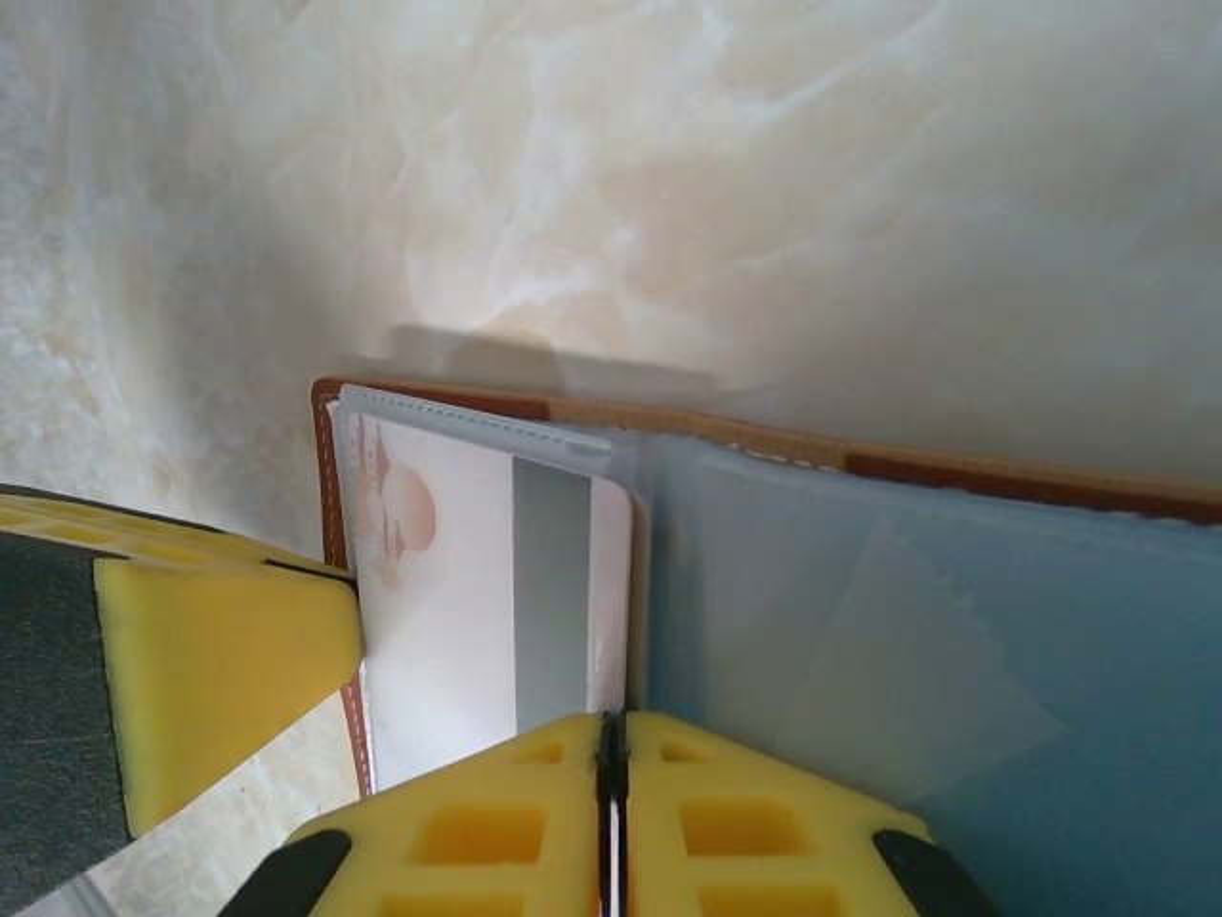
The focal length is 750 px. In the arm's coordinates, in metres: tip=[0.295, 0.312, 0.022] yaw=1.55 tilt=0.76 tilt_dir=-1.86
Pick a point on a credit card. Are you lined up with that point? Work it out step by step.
Credit card: pixel (478, 614)
Spot straight below the gripper: (667, 715)
Offset right in the picture ≈ -0.028 m
Offset up in the picture ≈ 0.008 m
Picture right, in the arm's axes = (cos(yaw), sin(yaw)) = (cos(1.55), sin(1.55)) = (0.021, 1.000)
Picture up, in the arm's axes = (-sin(yaw), cos(yaw)) = (-1.000, 0.021)
Move = offset right × picture right + offset up × picture up = -0.028 × (0.021, 1.000) + 0.008 × (-1.000, 0.021) = (-0.009, -0.028) m
Target = tip + move = (0.295, 0.312) + (-0.009, -0.028) = (0.286, 0.284) m
Distance to move = √((-0.009)² + (-0.028)²) = 0.029 m
Lined up (within 0.02 m)? 0.029 ≥ 0.02, so no
